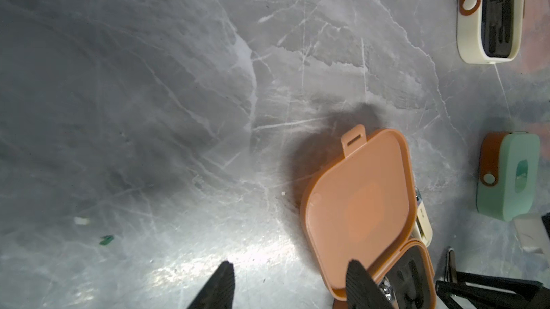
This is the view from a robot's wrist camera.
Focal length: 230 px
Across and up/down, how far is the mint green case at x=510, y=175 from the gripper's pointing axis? Right by 271 mm / down by 72 mm
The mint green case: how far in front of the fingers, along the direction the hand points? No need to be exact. 173 mm
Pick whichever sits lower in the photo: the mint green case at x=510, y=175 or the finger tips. The finger tips
